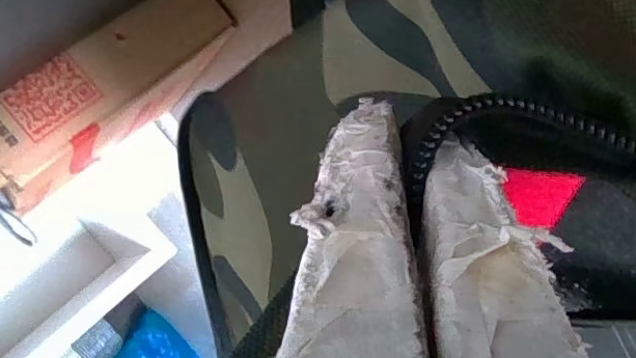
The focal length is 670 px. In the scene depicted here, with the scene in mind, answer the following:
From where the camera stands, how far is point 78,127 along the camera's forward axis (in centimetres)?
53.6

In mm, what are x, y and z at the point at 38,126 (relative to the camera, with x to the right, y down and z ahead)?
(-215, -41, 523)

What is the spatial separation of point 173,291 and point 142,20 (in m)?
1.05

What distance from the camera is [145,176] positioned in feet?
2.94

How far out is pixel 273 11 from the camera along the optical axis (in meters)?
0.56

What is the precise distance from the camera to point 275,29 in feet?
1.88

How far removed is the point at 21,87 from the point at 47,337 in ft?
1.27

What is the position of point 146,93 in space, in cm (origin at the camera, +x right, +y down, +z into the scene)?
(-14.6, -7.3, 57.8)

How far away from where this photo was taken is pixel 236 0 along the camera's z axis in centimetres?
58.8

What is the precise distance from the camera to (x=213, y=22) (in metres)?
0.60

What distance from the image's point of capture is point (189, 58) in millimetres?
589

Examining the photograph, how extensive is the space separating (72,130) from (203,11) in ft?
0.52

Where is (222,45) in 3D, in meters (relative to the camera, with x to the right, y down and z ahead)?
(-0.092, -0.130, 0.649)

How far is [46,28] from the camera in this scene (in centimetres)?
43.2

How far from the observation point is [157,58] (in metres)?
0.57
